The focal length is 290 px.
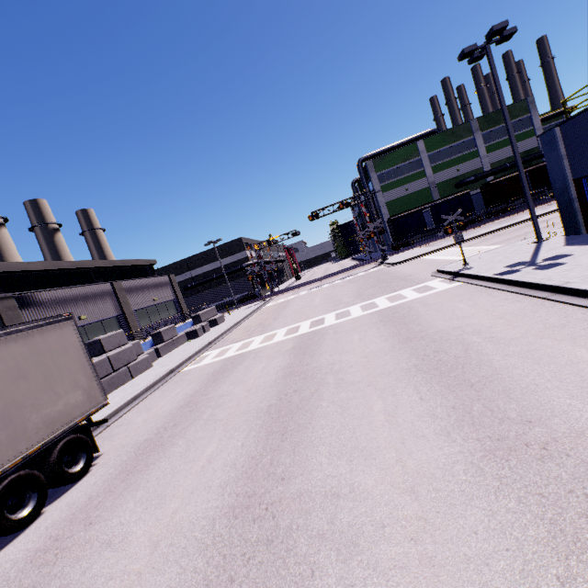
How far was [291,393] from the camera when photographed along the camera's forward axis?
7883 mm

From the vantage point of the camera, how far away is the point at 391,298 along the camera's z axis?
15.2 meters

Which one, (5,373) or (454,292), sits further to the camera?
(454,292)

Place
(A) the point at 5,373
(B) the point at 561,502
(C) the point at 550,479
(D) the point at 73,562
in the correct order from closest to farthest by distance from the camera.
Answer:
(B) the point at 561,502 → (C) the point at 550,479 → (D) the point at 73,562 → (A) the point at 5,373

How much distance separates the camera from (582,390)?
14.4ft

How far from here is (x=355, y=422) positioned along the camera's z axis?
18.4 ft

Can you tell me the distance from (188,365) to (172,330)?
801 cm

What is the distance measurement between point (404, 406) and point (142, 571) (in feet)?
15.4

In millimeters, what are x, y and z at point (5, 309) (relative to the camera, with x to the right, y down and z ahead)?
(-14450, 758, 14703)

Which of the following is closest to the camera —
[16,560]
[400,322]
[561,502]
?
[561,502]

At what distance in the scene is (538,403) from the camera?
4438 millimetres

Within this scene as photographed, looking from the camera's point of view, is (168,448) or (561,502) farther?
(168,448)

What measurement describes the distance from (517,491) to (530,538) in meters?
0.55

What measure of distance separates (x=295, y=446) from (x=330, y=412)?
1141mm

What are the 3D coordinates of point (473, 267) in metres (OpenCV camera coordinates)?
(8.73, -1.27, 14.30)

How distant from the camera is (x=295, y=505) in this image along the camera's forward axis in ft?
13.6

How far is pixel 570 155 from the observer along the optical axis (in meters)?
12.8

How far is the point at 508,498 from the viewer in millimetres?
3219

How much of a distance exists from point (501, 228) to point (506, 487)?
31038 mm

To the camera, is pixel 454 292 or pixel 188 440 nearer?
pixel 188 440

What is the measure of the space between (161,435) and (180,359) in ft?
31.8

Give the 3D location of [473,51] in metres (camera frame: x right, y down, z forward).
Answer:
(8.68, -11.70, 14.21)

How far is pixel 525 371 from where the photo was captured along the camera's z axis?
5.31 m
